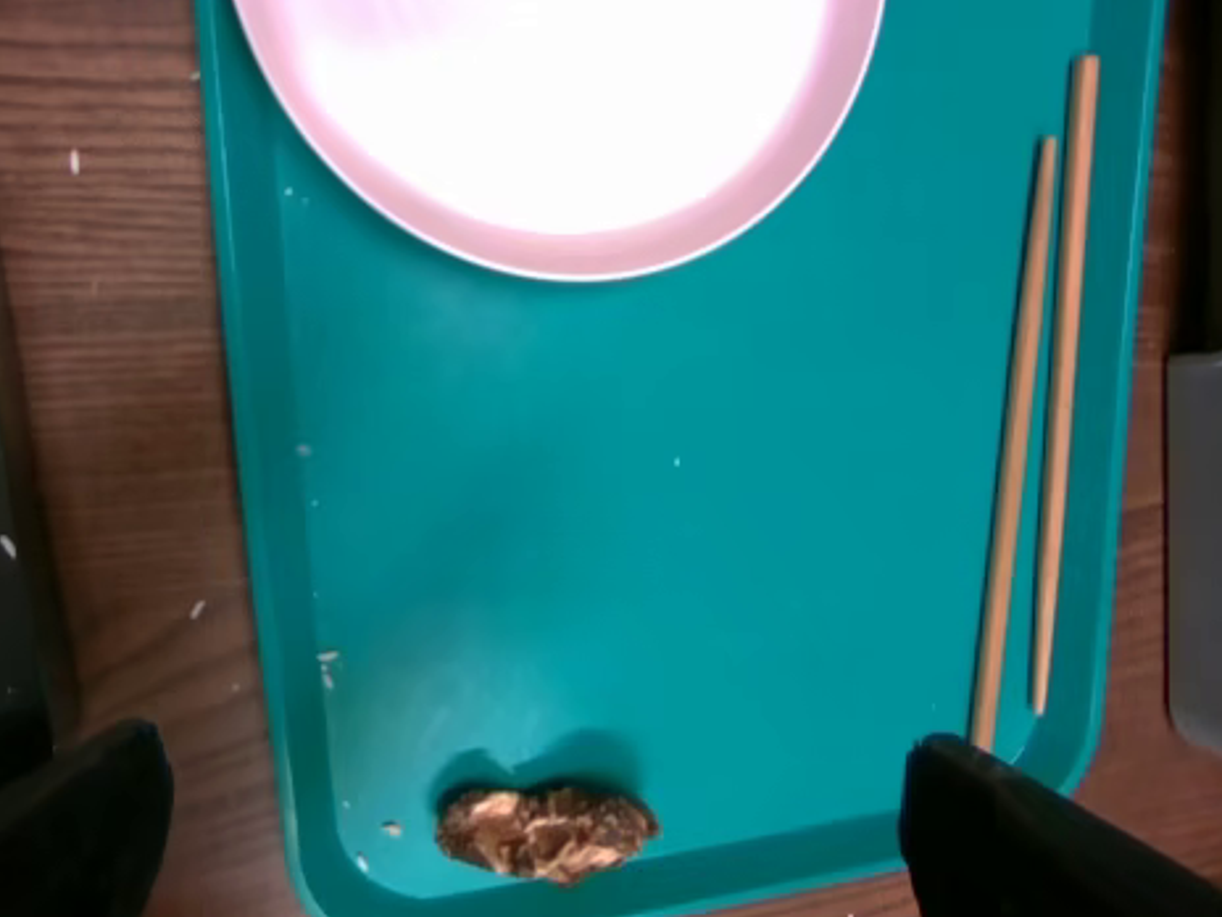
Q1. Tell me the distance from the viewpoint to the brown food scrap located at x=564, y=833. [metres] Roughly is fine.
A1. 0.27 m

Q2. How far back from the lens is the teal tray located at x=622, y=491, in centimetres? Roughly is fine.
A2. 28 cm

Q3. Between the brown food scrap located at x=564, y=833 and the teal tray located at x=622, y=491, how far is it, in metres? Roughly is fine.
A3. 0.11 m

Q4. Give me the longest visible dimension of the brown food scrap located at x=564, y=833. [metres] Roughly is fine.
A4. 0.07 m

